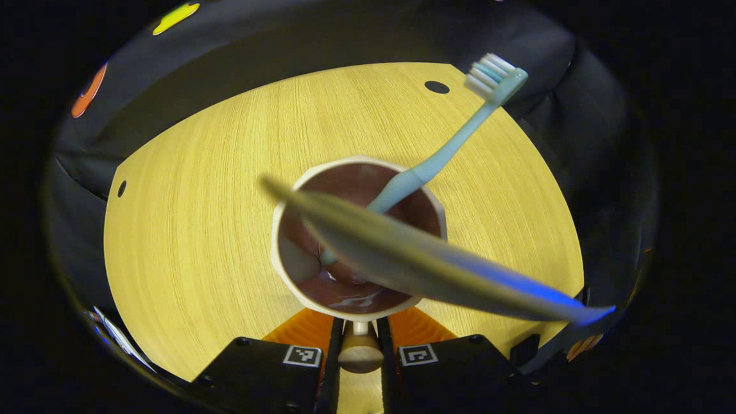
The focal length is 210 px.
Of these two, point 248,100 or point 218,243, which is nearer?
point 218,243

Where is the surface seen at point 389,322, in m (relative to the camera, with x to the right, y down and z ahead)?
(0.012, 0.068, 0.091)

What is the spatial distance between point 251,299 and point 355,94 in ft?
0.906

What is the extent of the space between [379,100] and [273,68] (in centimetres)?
18.3

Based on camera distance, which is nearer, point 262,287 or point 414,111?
point 262,287

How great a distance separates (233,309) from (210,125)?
267 mm

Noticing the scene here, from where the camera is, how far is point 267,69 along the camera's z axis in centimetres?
21.7

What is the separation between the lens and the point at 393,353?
2.53 inches

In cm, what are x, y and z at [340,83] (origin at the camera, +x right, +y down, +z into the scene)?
(-3.6, -19.6, 23.5)

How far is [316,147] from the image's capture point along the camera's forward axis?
0.608ft

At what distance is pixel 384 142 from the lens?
0.189 m

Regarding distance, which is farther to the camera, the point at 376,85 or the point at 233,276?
the point at 376,85

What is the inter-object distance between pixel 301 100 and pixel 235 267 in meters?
0.230

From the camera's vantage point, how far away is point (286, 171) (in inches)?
6.93

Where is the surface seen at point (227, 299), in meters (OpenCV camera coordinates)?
(-0.123, 0.092, 0.131)

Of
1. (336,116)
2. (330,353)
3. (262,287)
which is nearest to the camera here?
(330,353)

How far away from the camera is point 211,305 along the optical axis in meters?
0.127

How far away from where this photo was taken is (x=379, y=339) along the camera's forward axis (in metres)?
0.077

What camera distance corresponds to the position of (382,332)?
8.2 cm

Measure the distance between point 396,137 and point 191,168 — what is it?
24.6 centimetres

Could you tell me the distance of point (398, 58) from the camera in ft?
0.804

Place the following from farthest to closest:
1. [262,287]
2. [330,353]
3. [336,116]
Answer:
[336,116], [262,287], [330,353]

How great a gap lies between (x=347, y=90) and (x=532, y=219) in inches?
11.07
